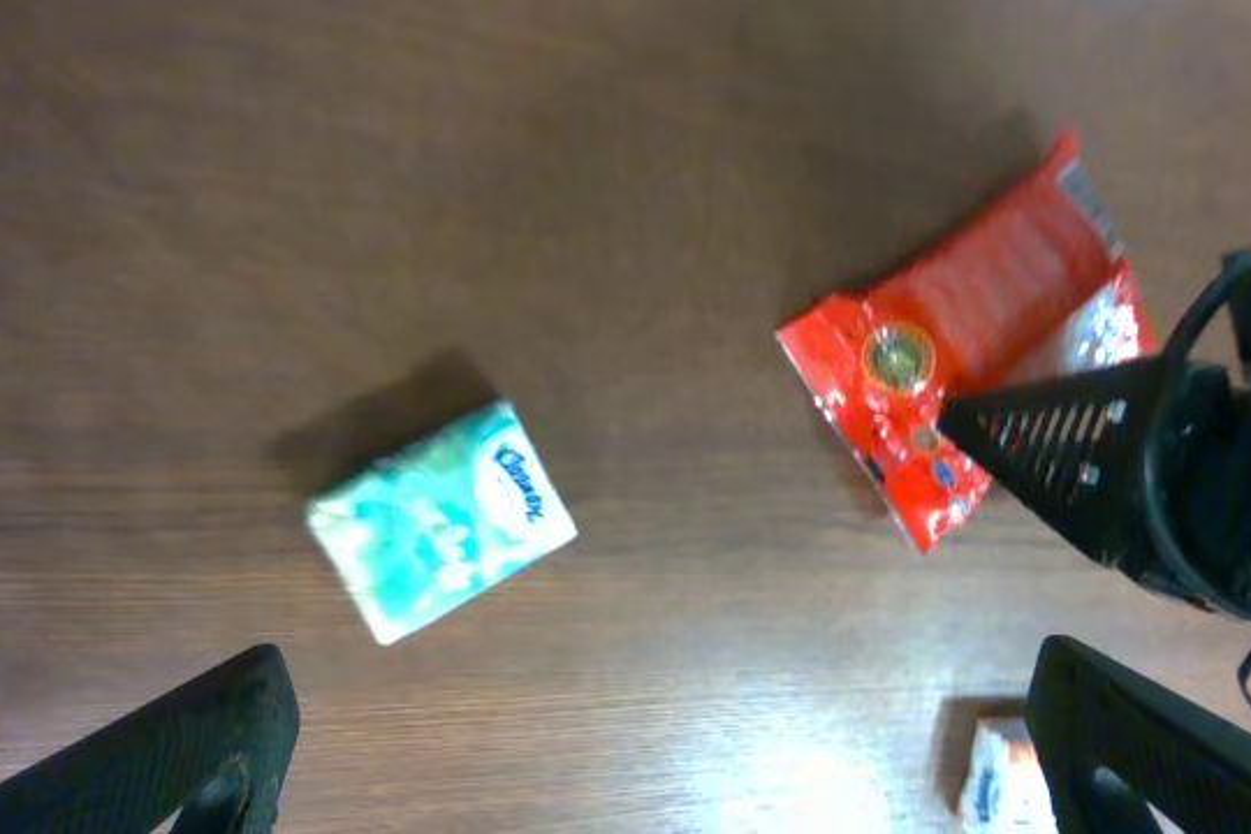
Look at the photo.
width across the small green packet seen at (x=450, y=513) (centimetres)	7
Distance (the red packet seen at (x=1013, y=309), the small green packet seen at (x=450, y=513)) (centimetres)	23
